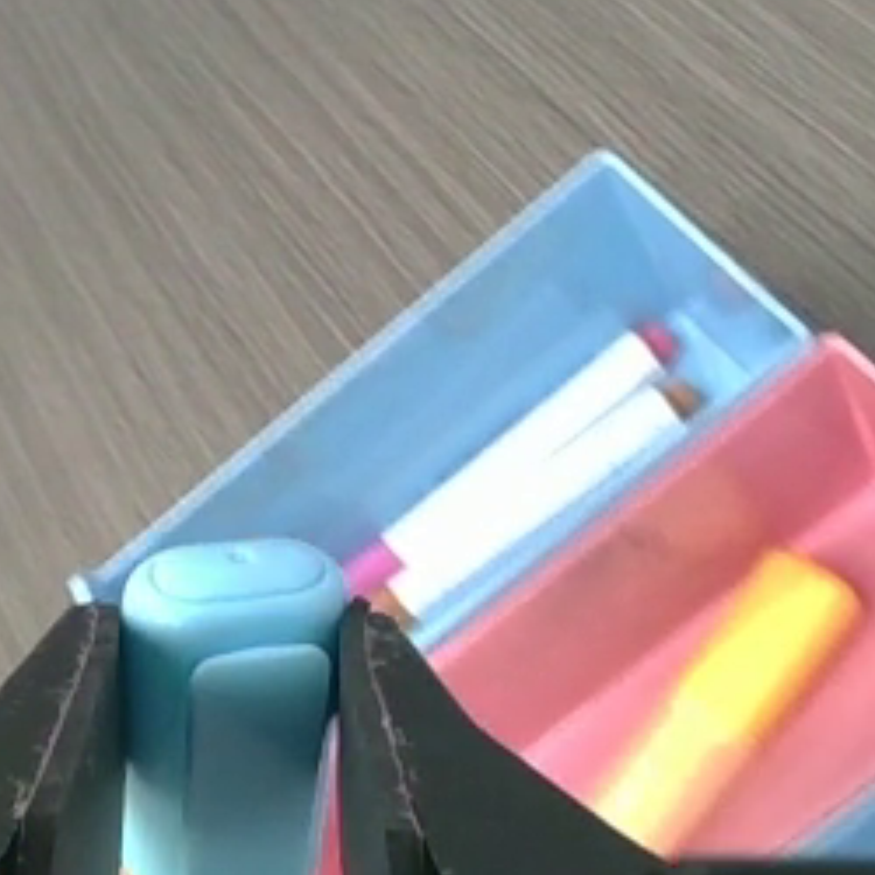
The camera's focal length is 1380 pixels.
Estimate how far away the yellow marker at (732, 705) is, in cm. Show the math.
True size ≈ 2.2 cm
Opposite edges: (686, 670), (767, 731)
Size in pixels = sqrt((767 - 686)^2 + (731 - 670)^2) = 101 px
Distance = focal length * true size / size in pixels = 1380 * 2.2 / 101 = 30.1 cm
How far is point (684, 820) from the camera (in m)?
0.31
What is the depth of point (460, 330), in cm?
33.5
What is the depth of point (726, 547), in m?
0.32
